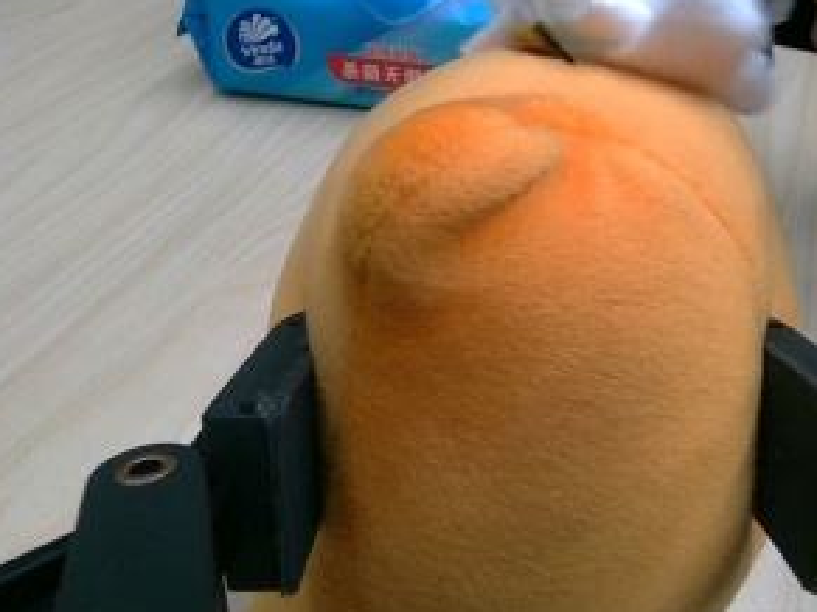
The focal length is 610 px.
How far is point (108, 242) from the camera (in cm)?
22.8
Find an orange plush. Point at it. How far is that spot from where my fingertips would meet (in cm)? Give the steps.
Where the fingertips would meet: pixel (523, 346), depth: about 11.4 cm
Orange plush: pixel (534, 273), depth: about 6.8 cm
Ahead = object depth - fingertip depth = 6.8 - 11.4 = -4.6 cm
Right of the fingertips: about -0.3 cm
Down from the fingertips: about -1.1 cm
Total distance = sqrt(ahead^2 + right^2 + down^2) = sqrt((-4.6)^2 + (-0.3)^2 + (-1.1)^2) = 4.7 cm
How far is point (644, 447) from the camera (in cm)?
7.0
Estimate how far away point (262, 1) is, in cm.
26.7
